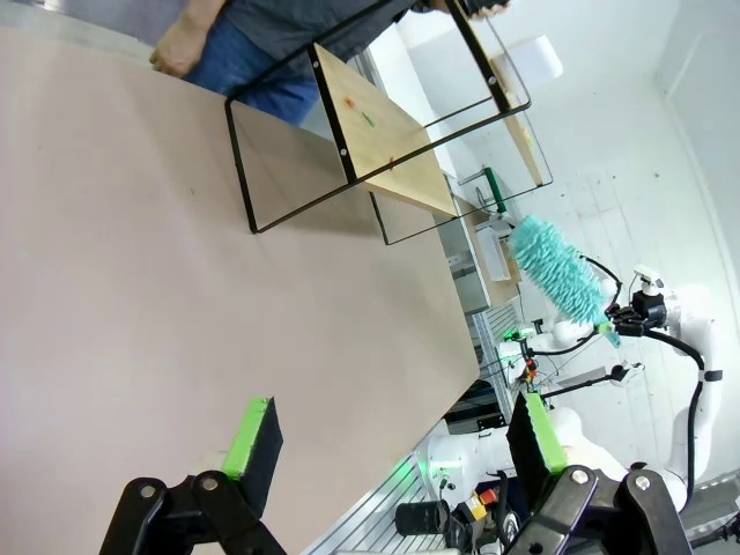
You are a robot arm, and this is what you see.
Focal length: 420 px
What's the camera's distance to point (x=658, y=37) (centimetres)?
~237.5 cm
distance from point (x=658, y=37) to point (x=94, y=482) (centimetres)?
~400.9 cm
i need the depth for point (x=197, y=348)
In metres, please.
~0.398 m
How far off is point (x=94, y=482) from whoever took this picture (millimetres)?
~253 mm
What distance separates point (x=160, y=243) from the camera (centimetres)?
~39.1 cm
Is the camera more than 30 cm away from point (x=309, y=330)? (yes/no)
yes
